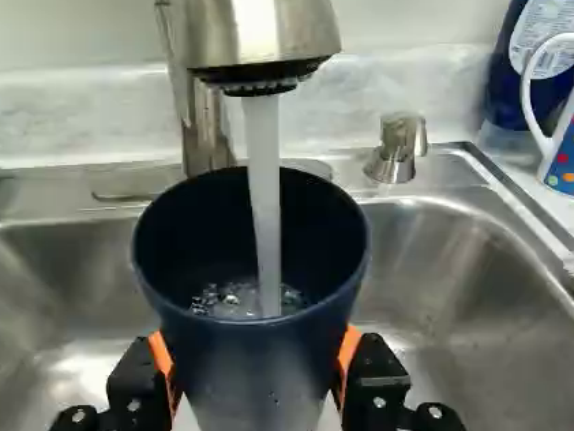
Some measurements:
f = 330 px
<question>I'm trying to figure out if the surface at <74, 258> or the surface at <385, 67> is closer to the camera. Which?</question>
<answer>the surface at <74, 258></answer>
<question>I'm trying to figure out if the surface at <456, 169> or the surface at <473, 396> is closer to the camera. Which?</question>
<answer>the surface at <473, 396></answer>
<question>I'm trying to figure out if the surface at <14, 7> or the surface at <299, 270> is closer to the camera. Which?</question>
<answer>the surface at <299, 270></answer>
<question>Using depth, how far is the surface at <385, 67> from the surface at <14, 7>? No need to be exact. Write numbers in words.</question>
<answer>sixteen inches</answer>
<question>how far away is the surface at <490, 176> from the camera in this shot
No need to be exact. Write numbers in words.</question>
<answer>fifteen inches</answer>
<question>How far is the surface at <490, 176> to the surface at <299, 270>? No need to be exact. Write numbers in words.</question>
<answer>twelve inches</answer>
